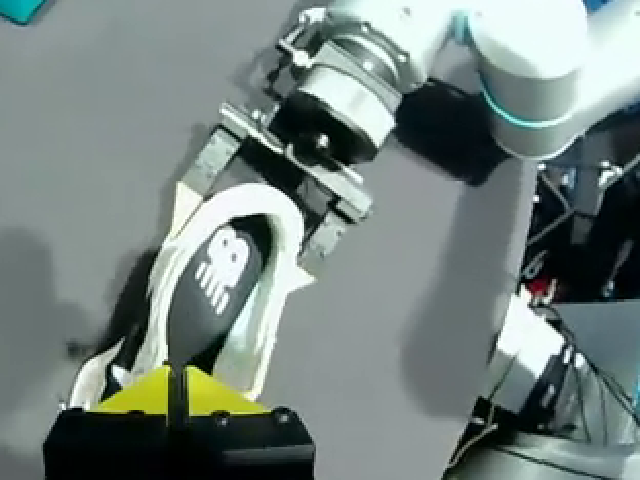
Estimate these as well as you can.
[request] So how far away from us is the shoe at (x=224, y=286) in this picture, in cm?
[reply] approximately 30.5 cm
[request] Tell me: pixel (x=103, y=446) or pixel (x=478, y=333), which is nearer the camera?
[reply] pixel (x=103, y=446)
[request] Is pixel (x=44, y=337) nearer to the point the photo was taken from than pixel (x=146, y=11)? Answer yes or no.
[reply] yes
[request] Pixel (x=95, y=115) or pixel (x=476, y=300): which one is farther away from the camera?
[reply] pixel (x=476, y=300)
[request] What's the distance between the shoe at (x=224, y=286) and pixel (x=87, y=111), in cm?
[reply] approximately 18.2 cm
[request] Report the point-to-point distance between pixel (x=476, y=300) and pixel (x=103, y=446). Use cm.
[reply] approximately 47.3 cm
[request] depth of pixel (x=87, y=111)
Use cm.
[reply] approximately 30.5 cm
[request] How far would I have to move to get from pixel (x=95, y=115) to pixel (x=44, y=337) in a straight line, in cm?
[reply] approximately 18.5 cm
